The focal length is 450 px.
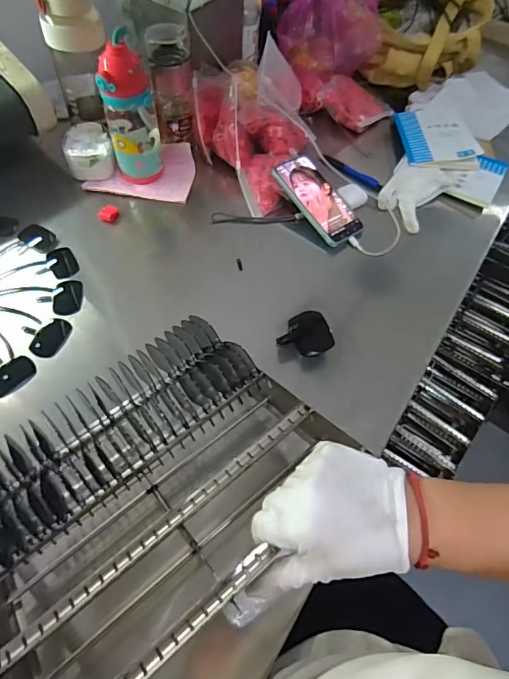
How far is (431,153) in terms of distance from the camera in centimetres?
77.8

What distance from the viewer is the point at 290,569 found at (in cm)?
32.8

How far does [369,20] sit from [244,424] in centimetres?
73.6

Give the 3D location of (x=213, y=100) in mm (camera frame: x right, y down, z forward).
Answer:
(-68, -394, 730)

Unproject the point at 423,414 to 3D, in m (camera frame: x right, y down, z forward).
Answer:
(0.420, 0.184, 1.124)

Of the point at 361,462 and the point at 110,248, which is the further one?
the point at 110,248

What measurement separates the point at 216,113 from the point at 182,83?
0.231ft

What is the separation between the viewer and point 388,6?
890 mm

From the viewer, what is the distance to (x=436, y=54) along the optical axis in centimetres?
82.4

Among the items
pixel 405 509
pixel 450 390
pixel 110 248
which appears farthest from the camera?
pixel 450 390

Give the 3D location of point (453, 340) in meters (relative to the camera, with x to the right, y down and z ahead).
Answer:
(0.498, 0.001, 1.128)

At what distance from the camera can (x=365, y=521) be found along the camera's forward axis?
312 mm

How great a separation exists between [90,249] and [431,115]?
673mm

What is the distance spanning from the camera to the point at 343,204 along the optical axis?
0.709m

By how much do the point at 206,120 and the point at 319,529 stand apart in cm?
66.2

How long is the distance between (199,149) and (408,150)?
374 mm

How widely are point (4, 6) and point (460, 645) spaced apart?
1.129m

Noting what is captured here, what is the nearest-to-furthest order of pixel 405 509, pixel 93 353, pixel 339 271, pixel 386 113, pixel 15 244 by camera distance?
pixel 405 509 < pixel 93 353 < pixel 15 244 < pixel 386 113 < pixel 339 271

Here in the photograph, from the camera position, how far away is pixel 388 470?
13.37 inches

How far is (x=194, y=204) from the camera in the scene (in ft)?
2.702

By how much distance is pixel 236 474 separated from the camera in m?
0.394

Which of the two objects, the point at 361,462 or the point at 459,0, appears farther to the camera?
the point at 459,0

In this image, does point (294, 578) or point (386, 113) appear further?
point (386, 113)
